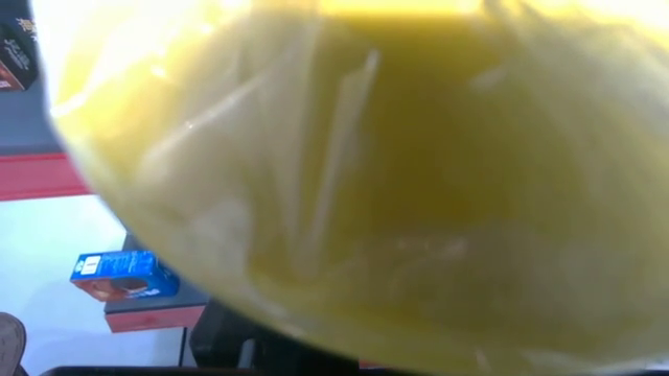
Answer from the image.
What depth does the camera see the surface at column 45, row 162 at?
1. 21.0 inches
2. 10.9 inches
2.
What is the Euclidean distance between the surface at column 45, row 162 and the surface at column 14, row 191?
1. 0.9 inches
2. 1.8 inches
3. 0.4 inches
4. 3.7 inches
2.
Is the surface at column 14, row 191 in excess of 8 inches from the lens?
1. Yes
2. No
1.
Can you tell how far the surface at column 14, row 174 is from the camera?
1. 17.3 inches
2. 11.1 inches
2.
